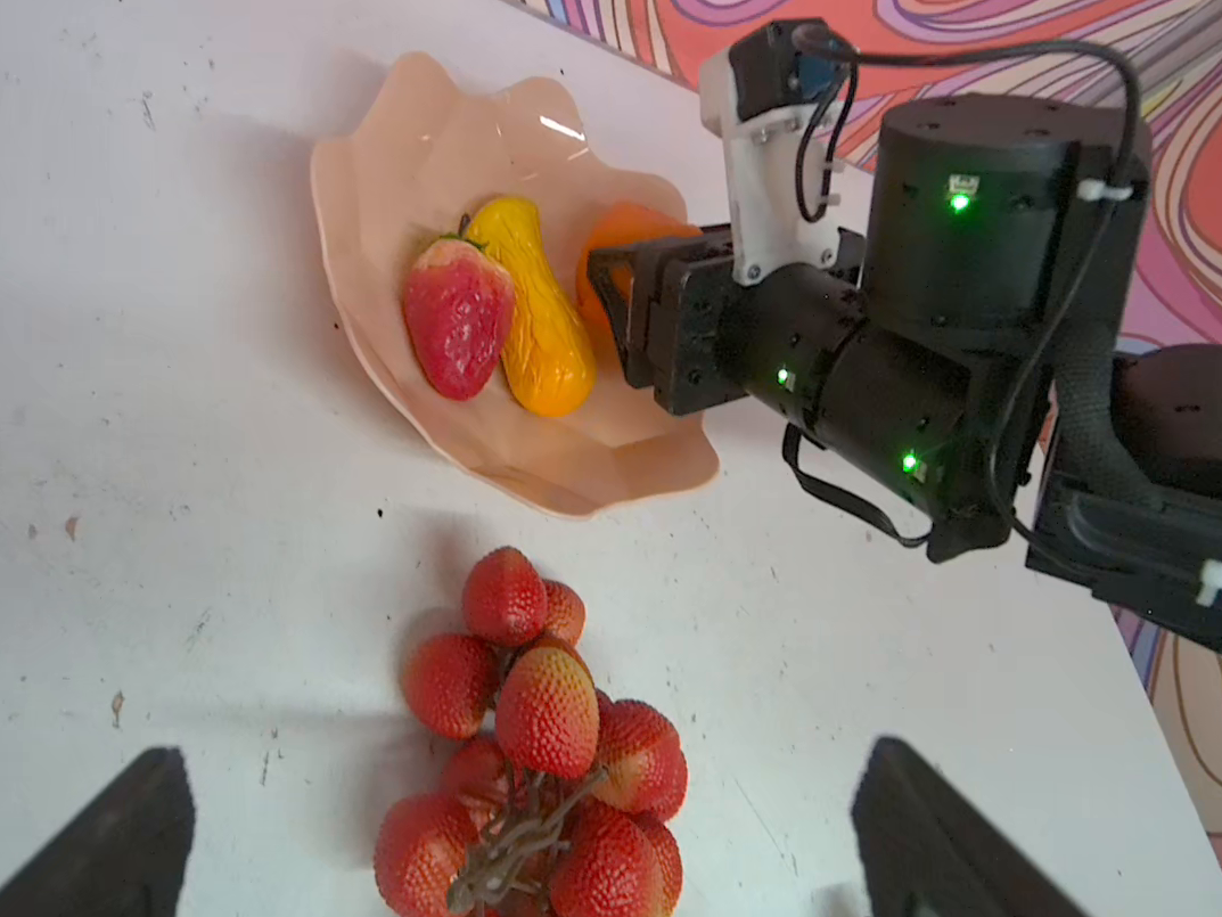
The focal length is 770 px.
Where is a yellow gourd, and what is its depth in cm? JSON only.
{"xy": [547, 354], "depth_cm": 39.1}
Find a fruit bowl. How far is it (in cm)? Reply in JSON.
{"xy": [441, 150], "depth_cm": 42.9}
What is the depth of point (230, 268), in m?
0.367
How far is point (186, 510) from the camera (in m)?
0.309
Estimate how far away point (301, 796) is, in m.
0.286
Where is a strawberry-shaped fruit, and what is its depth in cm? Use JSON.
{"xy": [456, 302], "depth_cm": 36.4}
